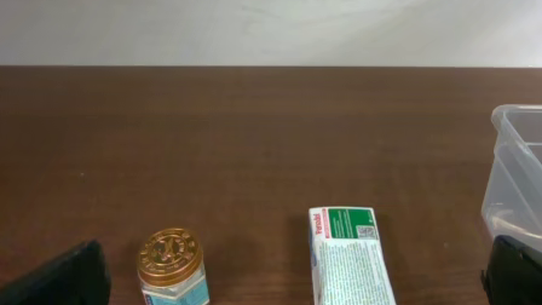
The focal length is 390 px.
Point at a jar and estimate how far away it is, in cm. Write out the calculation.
Pixel: (172, 272)
Endpoints: (140, 281), (204, 272)
Span in the image = √((204 − 140)² + (281 − 272)²) = 65 px
True span ≈ 3.8 cm
Depth = focal length × true span / span in the image = 390 × 3.8 / 65 = 22.8 cm
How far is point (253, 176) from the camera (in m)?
0.392
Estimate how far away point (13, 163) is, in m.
0.409
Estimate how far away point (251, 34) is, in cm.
60.9
